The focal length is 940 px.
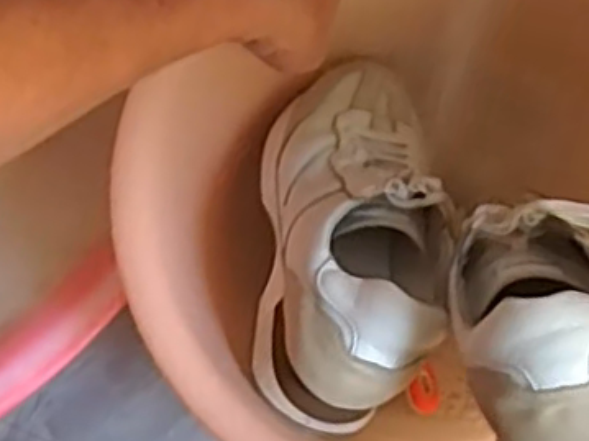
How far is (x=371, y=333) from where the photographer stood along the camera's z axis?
0.508 m

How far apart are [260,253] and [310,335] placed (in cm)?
13.1

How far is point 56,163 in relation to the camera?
74.3cm

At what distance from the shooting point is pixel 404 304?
1.659ft

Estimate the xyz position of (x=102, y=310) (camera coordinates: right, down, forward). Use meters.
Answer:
(-0.128, 0.060, 0.640)

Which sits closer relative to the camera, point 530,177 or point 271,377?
point 271,377

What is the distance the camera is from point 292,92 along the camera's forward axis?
2.184 ft

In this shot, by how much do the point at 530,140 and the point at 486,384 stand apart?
0.250m

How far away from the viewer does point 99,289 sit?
2.120 feet

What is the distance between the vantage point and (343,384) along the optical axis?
1.703 feet

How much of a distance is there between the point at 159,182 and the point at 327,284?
12.5cm

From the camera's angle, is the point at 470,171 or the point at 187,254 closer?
the point at 187,254

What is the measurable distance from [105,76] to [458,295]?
9.59 inches

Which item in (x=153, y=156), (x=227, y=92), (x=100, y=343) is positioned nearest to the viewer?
(x=153, y=156)

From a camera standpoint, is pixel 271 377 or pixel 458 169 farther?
pixel 458 169

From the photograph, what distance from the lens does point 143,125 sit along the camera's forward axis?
56.7 centimetres

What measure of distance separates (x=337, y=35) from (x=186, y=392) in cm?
27.2

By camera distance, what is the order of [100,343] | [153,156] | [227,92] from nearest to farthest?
1. [153,156]
2. [227,92]
3. [100,343]

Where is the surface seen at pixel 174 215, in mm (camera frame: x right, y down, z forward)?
(-72, -3, 574)

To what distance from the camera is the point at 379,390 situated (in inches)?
20.72

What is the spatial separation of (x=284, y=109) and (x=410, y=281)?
0.156 m

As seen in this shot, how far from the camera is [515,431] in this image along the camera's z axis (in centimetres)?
45.0

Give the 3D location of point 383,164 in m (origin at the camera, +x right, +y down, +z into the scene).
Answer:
(0.057, -0.036, 0.610)
